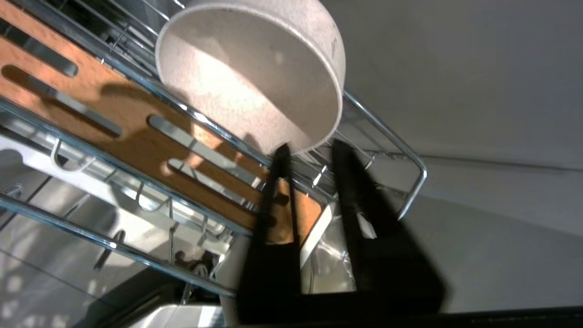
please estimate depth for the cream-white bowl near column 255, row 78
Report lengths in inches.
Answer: 8.4 inches.
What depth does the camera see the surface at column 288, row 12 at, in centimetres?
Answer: 13.4 centimetres.
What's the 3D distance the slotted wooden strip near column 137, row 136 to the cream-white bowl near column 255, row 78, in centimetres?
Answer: 8.8 centimetres.
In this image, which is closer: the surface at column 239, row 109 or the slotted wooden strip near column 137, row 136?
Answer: The slotted wooden strip near column 137, row 136.
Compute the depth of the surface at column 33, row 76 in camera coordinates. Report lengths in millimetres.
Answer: 159 millimetres.
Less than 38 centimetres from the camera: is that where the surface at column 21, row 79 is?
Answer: Yes.
